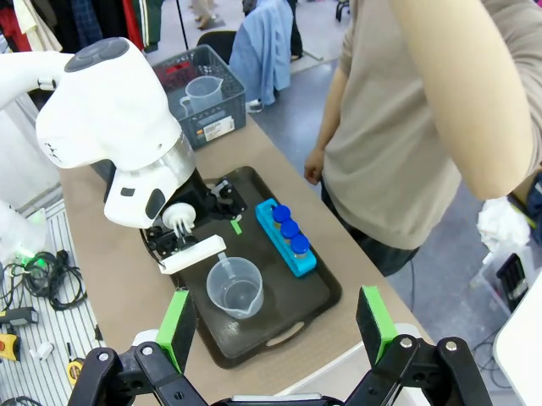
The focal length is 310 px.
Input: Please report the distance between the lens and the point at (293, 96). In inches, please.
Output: Depth: 88.3 inches.
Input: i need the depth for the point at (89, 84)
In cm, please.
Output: The depth is 22.7 centimeters.
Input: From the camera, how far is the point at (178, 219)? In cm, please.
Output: It's roughly 32.9 centimeters from the lens.
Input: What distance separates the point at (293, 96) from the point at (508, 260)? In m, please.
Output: About 1.843 meters.
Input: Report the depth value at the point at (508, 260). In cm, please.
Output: About 123.9 centimeters.
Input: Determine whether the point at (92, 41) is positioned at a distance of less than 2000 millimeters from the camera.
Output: yep
